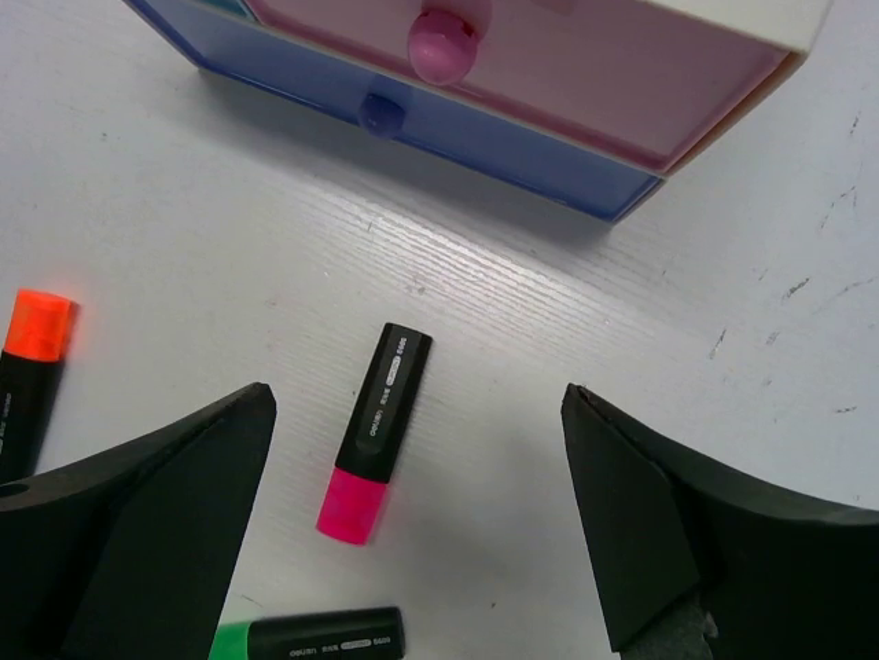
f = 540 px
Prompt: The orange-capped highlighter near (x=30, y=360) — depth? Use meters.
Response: The camera is 0.267 m from the orange-capped highlighter near (x=30, y=360).

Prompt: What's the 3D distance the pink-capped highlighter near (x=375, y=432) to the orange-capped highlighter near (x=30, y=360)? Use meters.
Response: Around 0.180 m.

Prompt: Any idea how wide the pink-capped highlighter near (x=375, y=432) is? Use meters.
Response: Looks like 0.027 m.

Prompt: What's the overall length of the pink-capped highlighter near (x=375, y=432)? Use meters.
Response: Probably 0.105 m.

